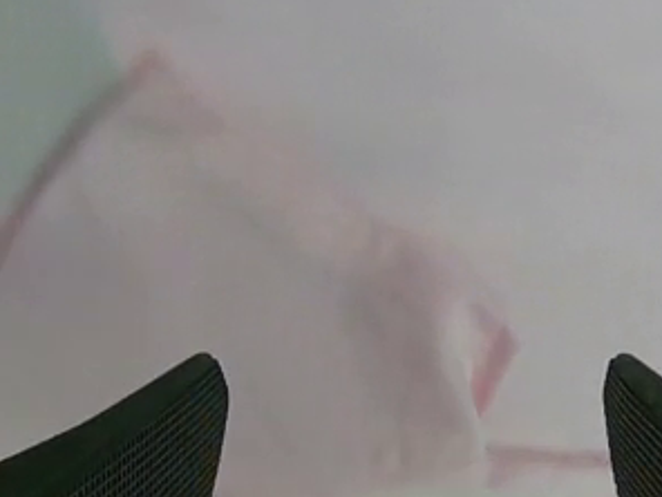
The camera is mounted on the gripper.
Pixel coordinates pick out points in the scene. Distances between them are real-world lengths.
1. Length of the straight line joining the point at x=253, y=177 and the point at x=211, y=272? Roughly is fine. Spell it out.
thirty-two millimetres
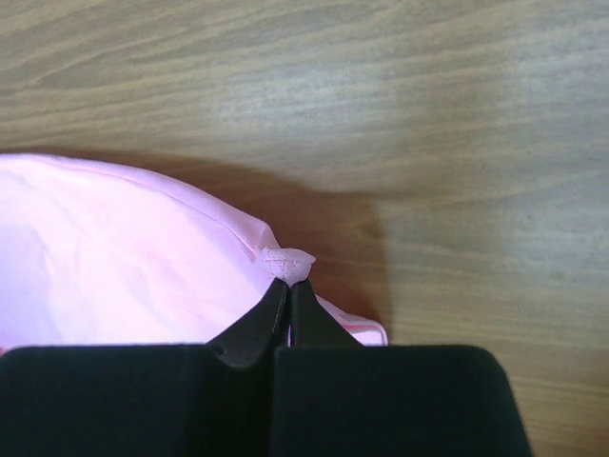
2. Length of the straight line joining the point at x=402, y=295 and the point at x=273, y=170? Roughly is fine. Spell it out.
ninety-four millimetres
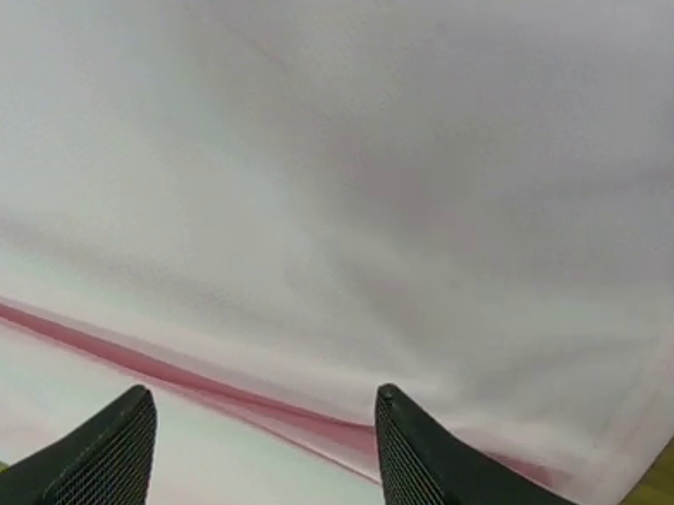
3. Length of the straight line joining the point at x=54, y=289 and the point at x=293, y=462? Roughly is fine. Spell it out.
one hundred seven millimetres
